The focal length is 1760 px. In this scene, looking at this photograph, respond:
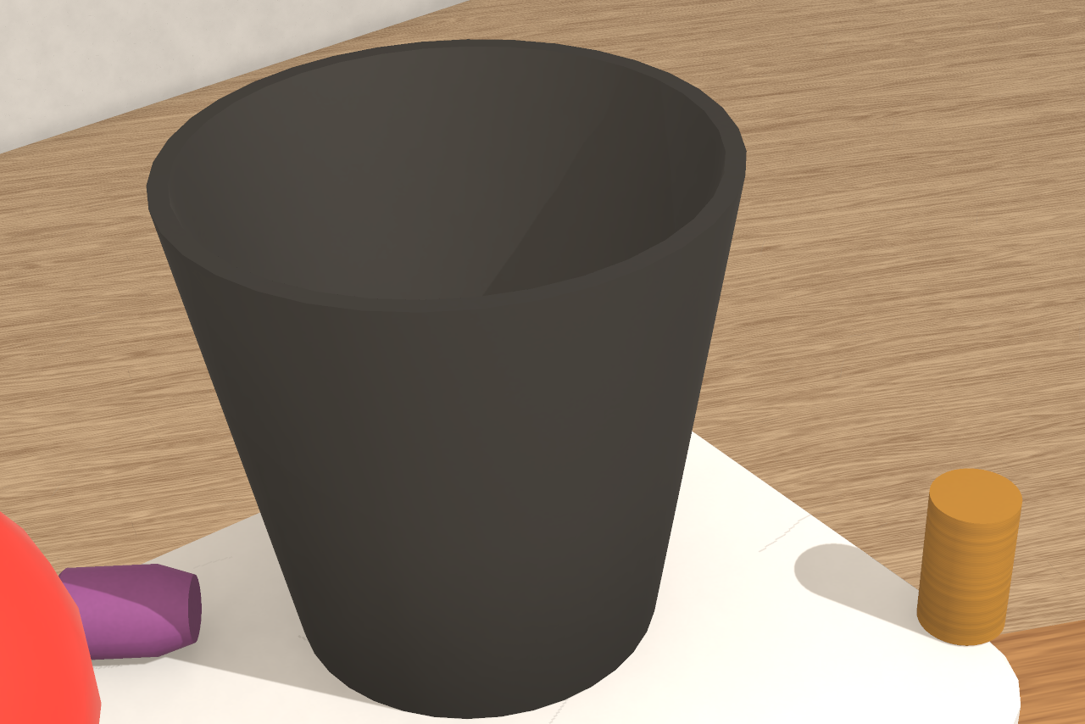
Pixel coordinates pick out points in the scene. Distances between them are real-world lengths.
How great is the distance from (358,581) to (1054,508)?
210.9 cm

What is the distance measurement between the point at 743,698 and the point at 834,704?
0.014m

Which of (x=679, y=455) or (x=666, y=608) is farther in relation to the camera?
(x=666, y=608)

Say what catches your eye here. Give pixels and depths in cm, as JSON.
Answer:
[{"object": "cup", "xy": [459, 423], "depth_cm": 23.1}]

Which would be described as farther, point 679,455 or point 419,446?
point 679,455

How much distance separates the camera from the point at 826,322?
2639 mm

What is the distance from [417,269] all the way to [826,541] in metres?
0.085

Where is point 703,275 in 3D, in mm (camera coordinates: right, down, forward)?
(22, -12, 239)

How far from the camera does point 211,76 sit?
3445 millimetres

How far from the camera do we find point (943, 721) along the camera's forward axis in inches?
10.61

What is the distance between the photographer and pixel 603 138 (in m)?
0.285

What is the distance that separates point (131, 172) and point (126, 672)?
2960 millimetres

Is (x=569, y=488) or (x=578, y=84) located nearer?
(x=569, y=488)

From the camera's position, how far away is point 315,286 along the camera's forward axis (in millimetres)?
292

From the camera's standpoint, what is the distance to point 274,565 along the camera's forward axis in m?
0.306

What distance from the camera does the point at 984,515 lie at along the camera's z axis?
10.66 inches

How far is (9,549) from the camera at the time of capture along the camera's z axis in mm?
224

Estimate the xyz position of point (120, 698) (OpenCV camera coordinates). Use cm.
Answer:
(-6.7, 5.4, 28.0)
